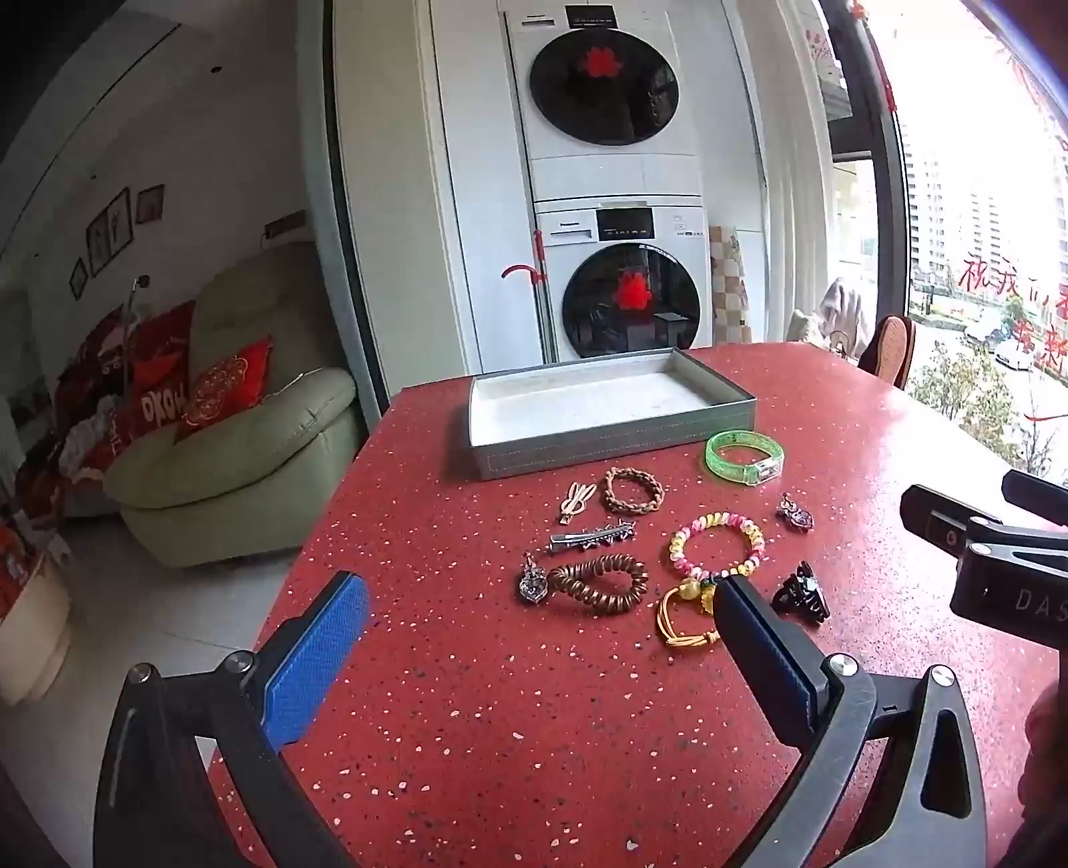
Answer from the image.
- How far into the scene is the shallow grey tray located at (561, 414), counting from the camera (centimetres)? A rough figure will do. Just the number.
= 53
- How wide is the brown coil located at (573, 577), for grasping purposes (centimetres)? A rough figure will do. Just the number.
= 5
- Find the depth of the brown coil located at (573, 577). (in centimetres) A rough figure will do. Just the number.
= 28
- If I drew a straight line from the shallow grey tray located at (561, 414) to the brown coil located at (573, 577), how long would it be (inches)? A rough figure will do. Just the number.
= 11
